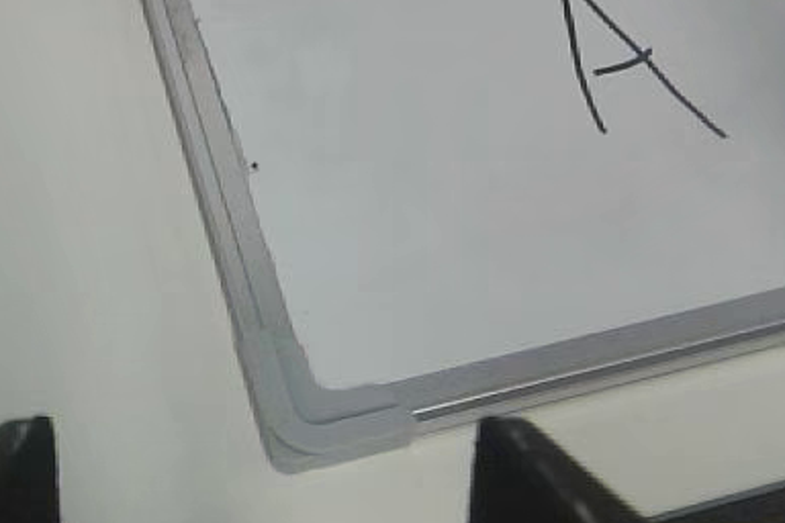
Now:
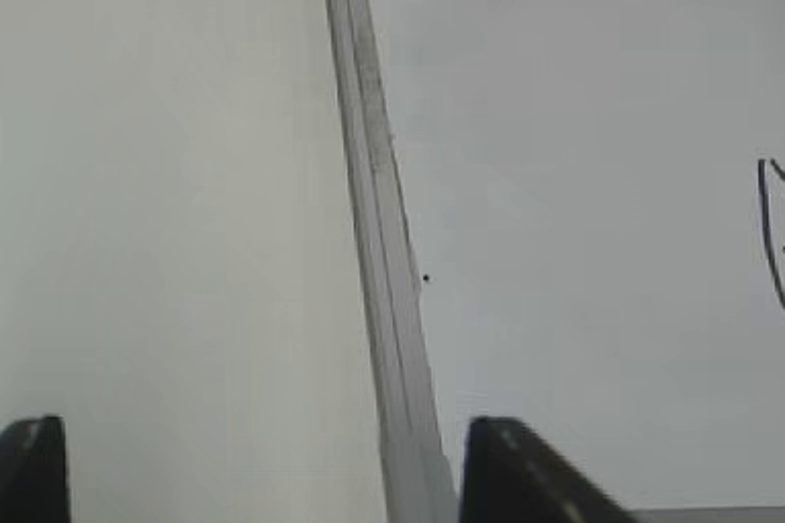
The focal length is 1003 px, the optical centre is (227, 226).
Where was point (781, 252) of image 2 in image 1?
[592, 75]
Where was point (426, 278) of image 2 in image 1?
[254, 166]
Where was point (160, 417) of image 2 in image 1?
[1, 364]
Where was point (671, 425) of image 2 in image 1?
[510, 270]
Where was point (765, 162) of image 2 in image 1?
out of view
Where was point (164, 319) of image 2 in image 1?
out of view
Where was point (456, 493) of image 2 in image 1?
[315, 380]
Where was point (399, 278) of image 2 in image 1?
[226, 169]
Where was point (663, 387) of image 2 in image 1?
[498, 232]
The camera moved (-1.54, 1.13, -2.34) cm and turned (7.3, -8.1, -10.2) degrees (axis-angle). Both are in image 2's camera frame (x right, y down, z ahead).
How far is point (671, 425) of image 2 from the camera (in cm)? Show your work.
Match in image 1: (510, 270)
Lens distortion: small
Without the rotation = (510, 270) rotated by (-7.3, 8.1, 10.2) degrees = (651, 471)
Shift in y = 471 - 425 = 46 px
Pixels from centre = 471 - 226 = 245 px
Depth = (focal length × move down - pixels from centre × move ahead) / shift = (1003 × 1.13 - 245 × (-2.34)) / 46 = (1133.39 - (-573.3)) / 46 = 1706.69 / 46 = 37.1 cm
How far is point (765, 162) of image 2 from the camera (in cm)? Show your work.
Match in image 1: out of view, so can't triangulate
Depth ≈ 43.6 cm
